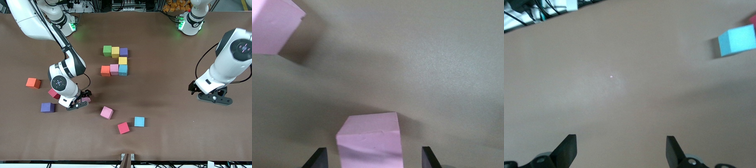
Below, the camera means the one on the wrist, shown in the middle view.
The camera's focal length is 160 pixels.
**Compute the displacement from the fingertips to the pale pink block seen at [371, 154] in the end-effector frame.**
3 mm left; 1 mm down; 7 mm back

